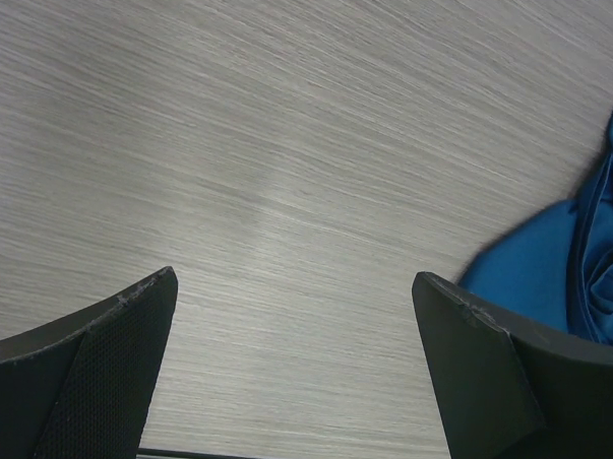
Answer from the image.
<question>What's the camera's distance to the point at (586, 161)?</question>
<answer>About 17.5 inches</answer>
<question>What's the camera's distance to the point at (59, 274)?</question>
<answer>About 11.5 inches</answer>
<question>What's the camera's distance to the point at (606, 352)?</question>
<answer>About 2.8 inches</answer>
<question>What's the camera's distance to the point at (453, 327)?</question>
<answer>About 4.4 inches</answer>
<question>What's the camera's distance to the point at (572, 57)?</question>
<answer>About 16.5 inches</answer>
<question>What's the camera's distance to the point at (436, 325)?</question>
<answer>About 4.9 inches</answer>
